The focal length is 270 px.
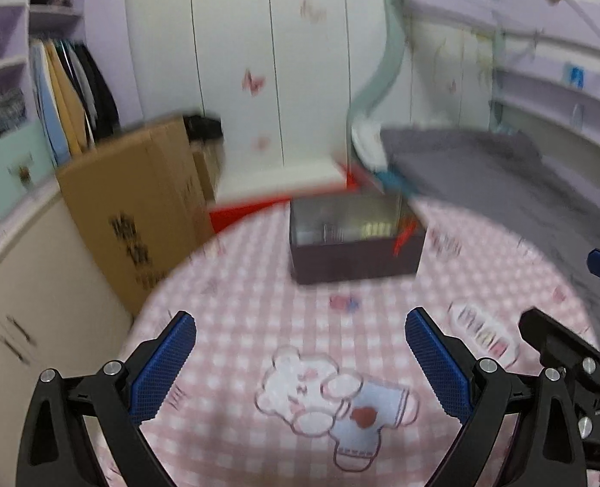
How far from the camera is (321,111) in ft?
4.285

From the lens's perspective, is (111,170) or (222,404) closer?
(222,404)

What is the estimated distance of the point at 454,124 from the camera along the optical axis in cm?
140.7

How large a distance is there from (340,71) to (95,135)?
4.124 feet

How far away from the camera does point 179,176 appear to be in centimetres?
79.1

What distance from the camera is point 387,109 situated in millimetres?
1326

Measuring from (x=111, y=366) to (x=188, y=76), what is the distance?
1427 mm

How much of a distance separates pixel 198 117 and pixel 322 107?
2.173 feet

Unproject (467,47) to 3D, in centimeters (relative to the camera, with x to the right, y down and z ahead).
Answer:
(106.8, -123.6, 108.2)

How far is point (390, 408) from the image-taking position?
0.574ft

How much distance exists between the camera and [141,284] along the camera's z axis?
0.907 metres

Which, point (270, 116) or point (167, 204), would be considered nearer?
point (167, 204)

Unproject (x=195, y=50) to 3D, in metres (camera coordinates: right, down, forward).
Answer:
(-0.524, -0.955, 0.989)

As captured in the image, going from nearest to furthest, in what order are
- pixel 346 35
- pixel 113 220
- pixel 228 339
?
pixel 228 339 < pixel 113 220 < pixel 346 35

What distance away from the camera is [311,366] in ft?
0.709

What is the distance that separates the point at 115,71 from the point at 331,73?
1.135 meters

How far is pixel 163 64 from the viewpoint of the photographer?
38.86 inches

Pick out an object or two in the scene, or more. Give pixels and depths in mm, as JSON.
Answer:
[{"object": "cartoon bear", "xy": [334, 406], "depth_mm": 184}, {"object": "tabletop", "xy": [255, 315], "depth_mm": 266}, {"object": "cardboard box", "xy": [136, 212], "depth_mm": 730}, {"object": "metal tin", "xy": [354, 247], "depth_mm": 256}]
